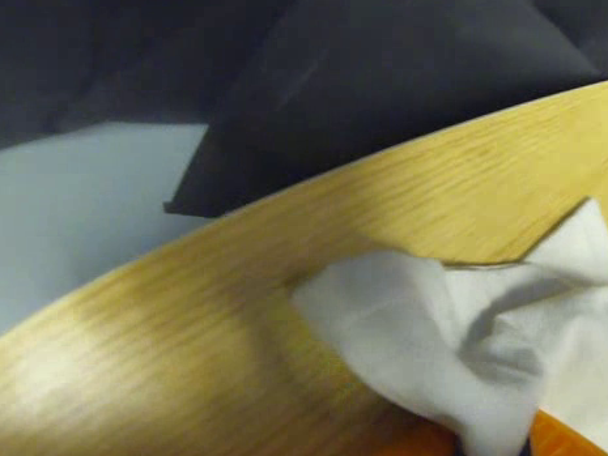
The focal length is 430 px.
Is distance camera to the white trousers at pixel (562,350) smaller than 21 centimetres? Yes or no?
Yes
